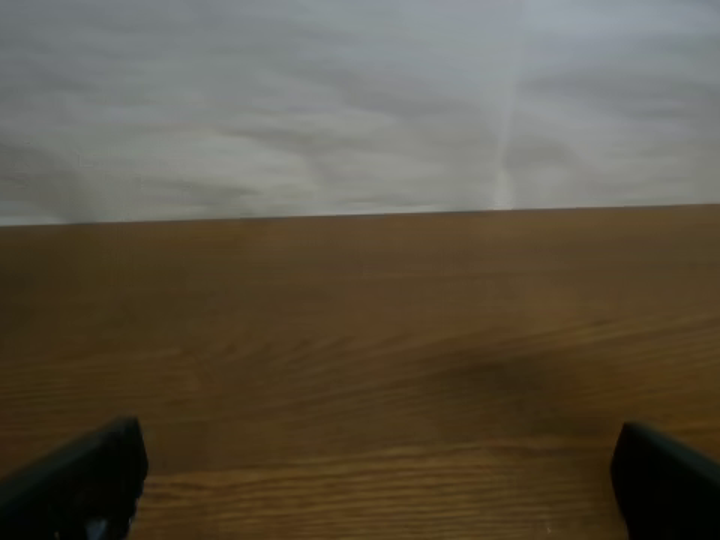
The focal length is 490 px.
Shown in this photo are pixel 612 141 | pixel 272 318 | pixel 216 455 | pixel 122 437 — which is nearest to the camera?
pixel 122 437

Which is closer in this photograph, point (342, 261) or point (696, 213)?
point (342, 261)

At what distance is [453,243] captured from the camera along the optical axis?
0.575 m

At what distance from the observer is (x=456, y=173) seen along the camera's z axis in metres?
0.640

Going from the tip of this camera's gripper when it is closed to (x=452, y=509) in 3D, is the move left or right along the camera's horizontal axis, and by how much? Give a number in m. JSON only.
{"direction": "right", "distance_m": 0.050}

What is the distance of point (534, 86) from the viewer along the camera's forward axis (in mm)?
593

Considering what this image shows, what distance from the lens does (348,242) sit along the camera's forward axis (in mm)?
577

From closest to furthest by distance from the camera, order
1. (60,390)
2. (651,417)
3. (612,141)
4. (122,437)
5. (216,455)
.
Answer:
(122,437) < (216,455) < (651,417) < (60,390) < (612,141)

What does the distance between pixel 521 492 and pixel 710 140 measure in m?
0.621

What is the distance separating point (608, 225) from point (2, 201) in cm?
75.6

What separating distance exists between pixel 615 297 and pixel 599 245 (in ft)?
0.402

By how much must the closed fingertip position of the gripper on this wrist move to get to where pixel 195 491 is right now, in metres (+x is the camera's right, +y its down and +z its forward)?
(-0.099, 0.094, 0.189)

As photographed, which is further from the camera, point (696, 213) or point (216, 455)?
point (696, 213)

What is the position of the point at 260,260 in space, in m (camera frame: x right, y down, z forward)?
(-0.109, -0.011, 0.537)

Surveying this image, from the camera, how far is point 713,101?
0.626 meters

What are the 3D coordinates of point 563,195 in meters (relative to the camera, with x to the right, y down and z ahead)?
(0.285, -0.104, 0.673)

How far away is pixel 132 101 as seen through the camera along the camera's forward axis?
55.3cm

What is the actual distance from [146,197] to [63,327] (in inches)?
9.16

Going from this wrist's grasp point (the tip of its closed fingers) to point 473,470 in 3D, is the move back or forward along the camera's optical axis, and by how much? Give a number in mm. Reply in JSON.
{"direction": "forward", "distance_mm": 201}

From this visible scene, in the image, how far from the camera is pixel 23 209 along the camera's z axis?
0.600 metres

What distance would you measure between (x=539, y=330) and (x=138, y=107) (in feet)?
1.617

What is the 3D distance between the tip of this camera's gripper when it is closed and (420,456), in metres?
0.228

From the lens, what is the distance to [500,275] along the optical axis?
1.672ft

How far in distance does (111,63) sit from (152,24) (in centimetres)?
6.3

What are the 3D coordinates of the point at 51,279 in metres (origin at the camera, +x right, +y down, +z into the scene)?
(-0.312, 0.010, 0.498)

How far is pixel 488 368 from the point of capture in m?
0.382
